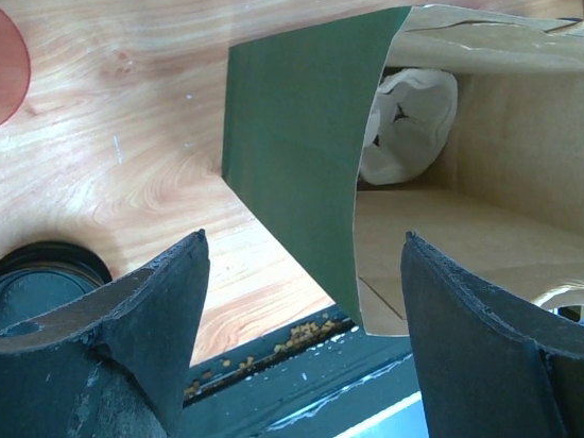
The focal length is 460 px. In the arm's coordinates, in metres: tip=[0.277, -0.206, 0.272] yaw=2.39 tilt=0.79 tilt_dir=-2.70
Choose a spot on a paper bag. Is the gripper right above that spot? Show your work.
Paper bag: pixel (580, 194)
Spot straight below the gripper: (195, 156)
Offset right in the image ≈ 0.222 m
Offset up in the image ≈ -0.009 m
Image right, in the arm's axes = (cos(yaw), sin(yaw)) = (cos(2.39), sin(2.39)) = (-0.731, 0.683)
Image up, in the arm's axes = (-sin(yaw), cos(yaw)) = (-0.683, -0.731)
Move = offset right × image right + offset up × image up = 0.222 × (-0.731, 0.683) + (-0.009) × (-0.683, -0.731) = (-0.156, 0.158) m
Target = tip + move = (0.277, -0.206) + (-0.156, 0.158) = (0.121, -0.048) m
Distance to move = √((-0.156)² + 0.158²) = 0.222 m
Lined up (within 0.02 m)? 0.222 ≥ 0.02, so no
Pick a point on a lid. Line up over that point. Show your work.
Lid: pixel (48, 272)
Spot straight below the gripper: (195, 156)
Offset right in the image ≈ -0.109 m
Offset up in the image ≈ -0.073 m
Image right, in the arm's axes = (cos(yaw), sin(yaw)) = (cos(2.39), sin(2.39)) = (-0.731, 0.683)
Image up, in the arm's axes = (-sin(yaw), cos(yaw)) = (-0.683, -0.731)
Move = offset right × image right + offset up × image up = -0.109 × (-0.731, 0.683) + (-0.073) × (-0.683, -0.731) = (0.130, -0.021) m
Target = tip + move = (0.277, -0.206) + (0.130, -0.021) = (0.407, -0.227) m
Distance to move = √(0.130² + (-0.021)²) = 0.132 m
Lined up before the move (within 0.02 m)? 0.132 ≥ 0.02, so no
